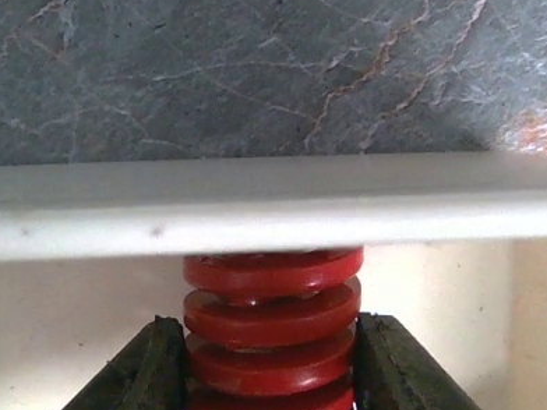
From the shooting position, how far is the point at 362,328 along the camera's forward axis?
0.090 meters

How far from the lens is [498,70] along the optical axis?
0.344 ft

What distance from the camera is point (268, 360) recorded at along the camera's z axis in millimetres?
82

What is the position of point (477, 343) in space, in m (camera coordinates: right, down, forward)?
(0.041, 0.028, 0.109)

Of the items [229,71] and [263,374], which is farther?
[229,71]

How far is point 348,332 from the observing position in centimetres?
8.8

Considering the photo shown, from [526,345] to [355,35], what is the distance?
7.0 centimetres

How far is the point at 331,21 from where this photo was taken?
10.0 centimetres

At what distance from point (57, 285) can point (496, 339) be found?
8.7 centimetres

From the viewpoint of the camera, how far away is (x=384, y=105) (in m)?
0.104

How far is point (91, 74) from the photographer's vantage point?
0.098 metres

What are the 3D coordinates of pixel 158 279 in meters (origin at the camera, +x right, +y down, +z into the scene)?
(-0.022, 0.014, 0.106)

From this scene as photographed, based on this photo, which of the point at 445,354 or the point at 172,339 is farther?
the point at 445,354

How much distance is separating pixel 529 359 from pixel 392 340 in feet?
0.145

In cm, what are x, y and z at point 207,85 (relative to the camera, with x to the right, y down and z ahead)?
(-1.2, -2.2, 10.1)

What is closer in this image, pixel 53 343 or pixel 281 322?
pixel 281 322

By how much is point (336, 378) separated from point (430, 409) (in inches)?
0.92

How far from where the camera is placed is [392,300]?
0.109 m

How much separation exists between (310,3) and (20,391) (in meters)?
0.096

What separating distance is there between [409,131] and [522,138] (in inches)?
0.93

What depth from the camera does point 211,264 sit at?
82 millimetres
